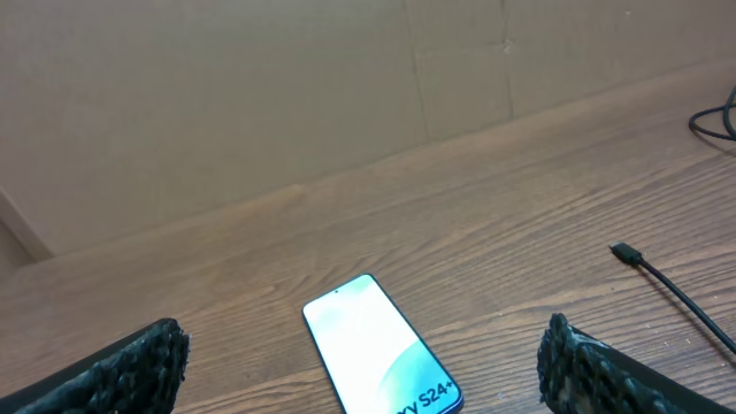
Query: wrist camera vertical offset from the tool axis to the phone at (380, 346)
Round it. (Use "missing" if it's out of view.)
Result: Down: 15 cm.
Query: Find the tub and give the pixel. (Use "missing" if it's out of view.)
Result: missing
